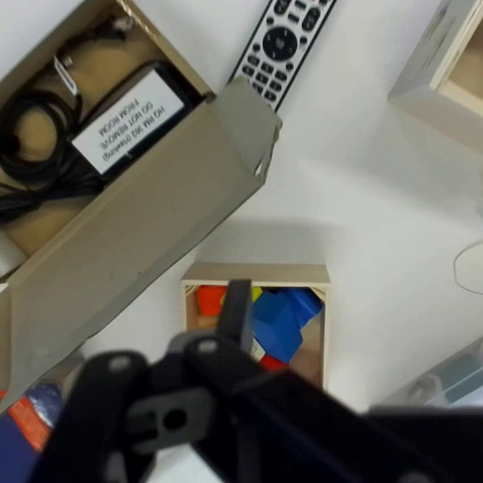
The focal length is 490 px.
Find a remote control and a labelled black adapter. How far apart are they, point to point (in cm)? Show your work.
Remote control: at (280, 43), depth ≈ 43.2 cm
Labelled black adapter: at (127, 120), depth ≈ 41.9 cm
Offset across the image ≈ 14.7 cm
Depth offset = 43.2 - 41.9 = 1.3 cm
Straight-line distance = √(offset across the image² + depth offset²) = √(14.7² + 1.3²) = 14.8 cm
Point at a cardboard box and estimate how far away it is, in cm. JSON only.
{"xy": [126, 249], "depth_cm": 34.3}
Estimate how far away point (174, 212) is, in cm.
33.3
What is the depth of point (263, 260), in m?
0.485
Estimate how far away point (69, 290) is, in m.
0.357
